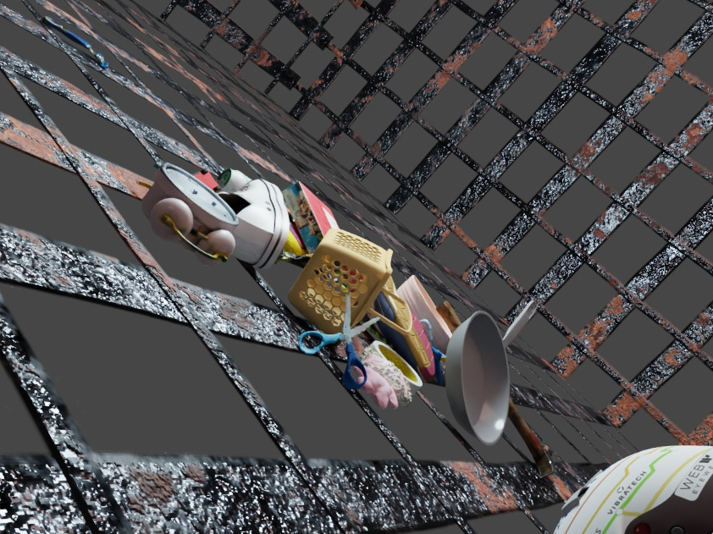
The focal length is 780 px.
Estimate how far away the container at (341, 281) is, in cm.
108.7
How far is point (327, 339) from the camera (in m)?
0.948
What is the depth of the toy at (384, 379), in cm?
99.4
